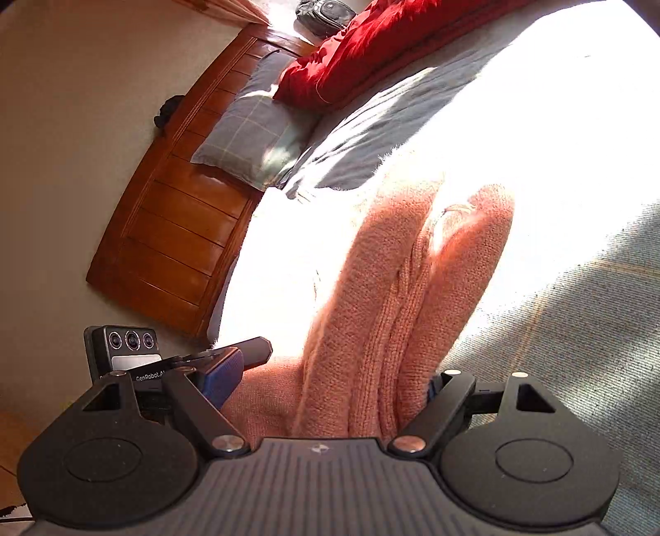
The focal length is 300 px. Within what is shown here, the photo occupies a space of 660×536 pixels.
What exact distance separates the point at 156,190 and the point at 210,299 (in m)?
0.489

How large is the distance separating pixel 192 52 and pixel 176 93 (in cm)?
26.0

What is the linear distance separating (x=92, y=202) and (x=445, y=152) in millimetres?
1295

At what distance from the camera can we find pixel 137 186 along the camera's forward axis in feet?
3.415

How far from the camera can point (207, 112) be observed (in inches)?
43.36

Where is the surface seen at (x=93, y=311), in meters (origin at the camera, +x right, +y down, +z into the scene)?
(-0.936, 0.111, 1.025)

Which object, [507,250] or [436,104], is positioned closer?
[507,250]

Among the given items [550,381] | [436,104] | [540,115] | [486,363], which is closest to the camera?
[550,381]

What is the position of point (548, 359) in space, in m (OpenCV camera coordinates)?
(0.144, 0.047, 0.150)

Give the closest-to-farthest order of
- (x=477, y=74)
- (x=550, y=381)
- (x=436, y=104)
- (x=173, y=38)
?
1. (x=550, y=381)
2. (x=477, y=74)
3. (x=436, y=104)
4. (x=173, y=38)

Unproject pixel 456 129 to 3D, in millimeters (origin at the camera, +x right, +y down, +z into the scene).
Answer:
(178, -201, 334)

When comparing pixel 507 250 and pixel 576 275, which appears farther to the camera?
pixel 507 250

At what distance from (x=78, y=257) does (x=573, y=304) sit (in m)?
1.439

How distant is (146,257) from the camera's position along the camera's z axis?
41.46 inches

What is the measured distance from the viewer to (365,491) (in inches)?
1.74

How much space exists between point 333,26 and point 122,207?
139.3cm

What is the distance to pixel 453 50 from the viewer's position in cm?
42.1

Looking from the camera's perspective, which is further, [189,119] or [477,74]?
[189,119]

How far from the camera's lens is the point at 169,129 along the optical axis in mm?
1063

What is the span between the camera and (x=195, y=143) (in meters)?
1.092

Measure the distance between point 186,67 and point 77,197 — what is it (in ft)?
2.528

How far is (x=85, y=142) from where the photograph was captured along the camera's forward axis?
943 mm

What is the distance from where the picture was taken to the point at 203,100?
1.096m
